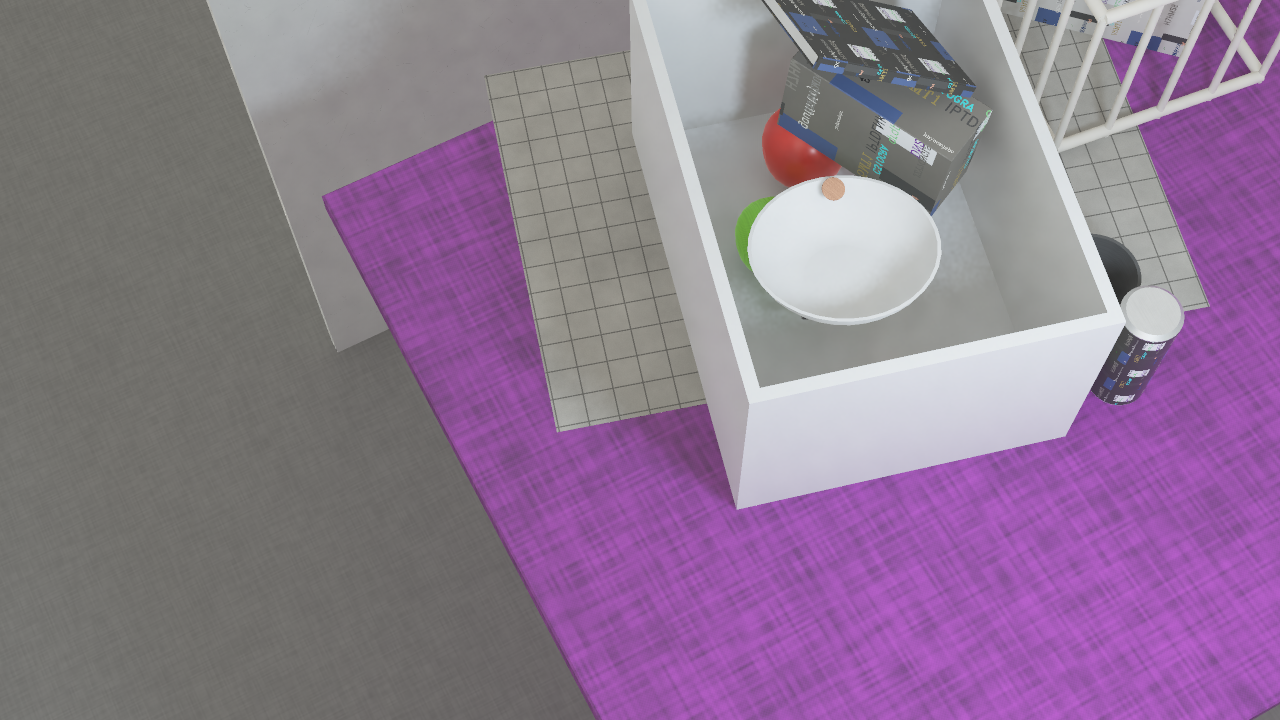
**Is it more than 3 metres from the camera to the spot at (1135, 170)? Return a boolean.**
false

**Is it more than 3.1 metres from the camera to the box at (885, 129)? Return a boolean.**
false

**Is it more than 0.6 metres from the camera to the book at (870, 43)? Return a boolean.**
true

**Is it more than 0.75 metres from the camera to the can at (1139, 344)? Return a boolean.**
true

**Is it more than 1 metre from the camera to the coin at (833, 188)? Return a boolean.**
true

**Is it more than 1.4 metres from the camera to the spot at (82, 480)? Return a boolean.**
true

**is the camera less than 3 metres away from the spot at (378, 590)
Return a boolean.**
true

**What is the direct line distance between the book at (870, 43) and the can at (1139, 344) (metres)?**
roughly 0.33 metres

